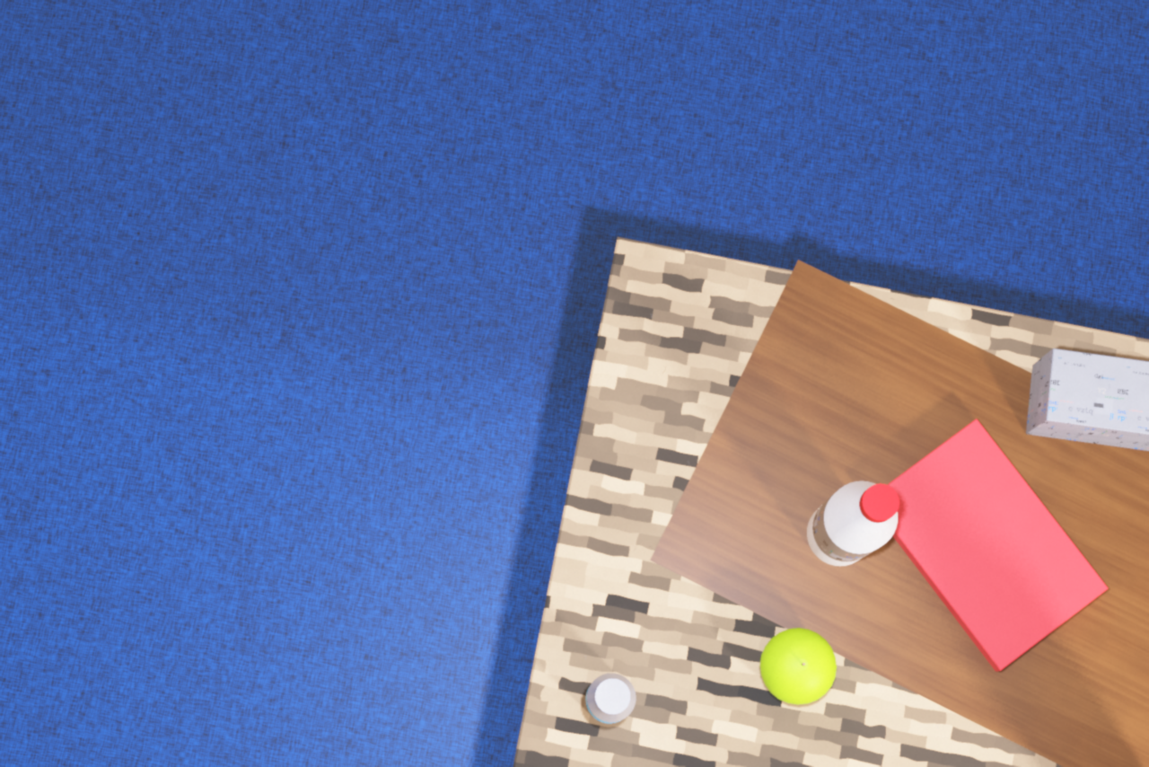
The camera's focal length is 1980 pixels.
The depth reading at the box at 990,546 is 1.81 meters.
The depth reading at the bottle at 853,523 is 1.66 meters.
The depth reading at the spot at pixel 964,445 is 1.83 meters.
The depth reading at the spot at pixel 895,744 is 1.80 meters.
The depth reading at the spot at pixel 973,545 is 1.81 meters.
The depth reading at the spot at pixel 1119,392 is 1.78 meters.
